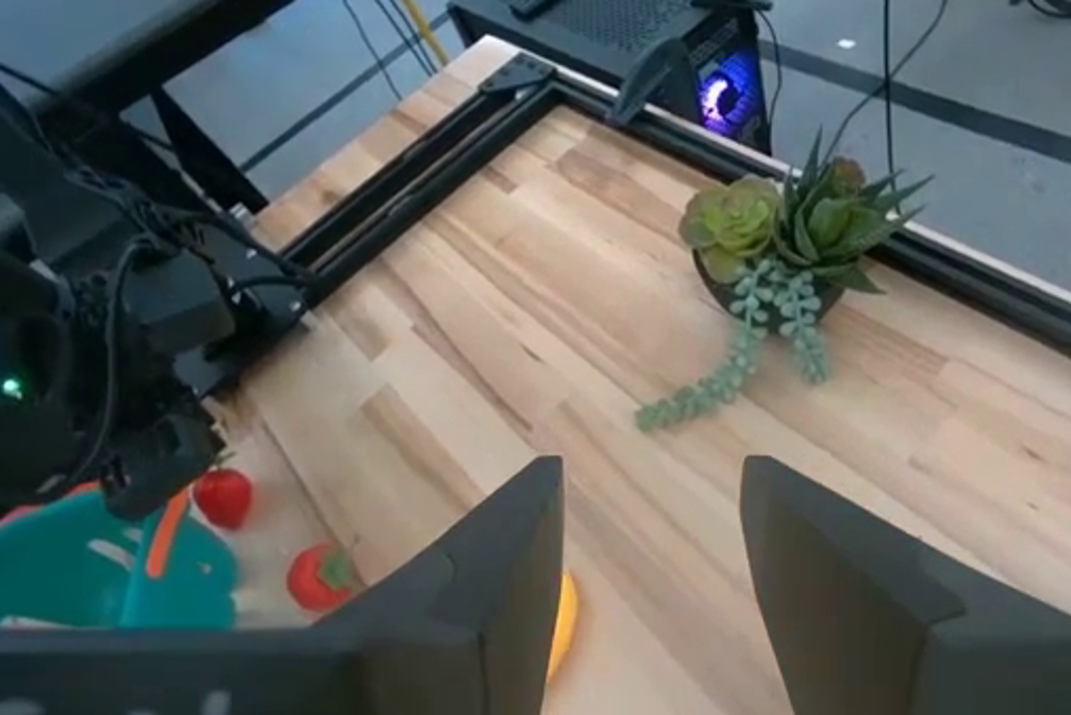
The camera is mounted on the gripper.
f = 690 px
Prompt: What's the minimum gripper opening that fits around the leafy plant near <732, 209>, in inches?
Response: 2.4 inches

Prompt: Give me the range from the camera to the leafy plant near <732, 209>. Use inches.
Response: 16.3 inches

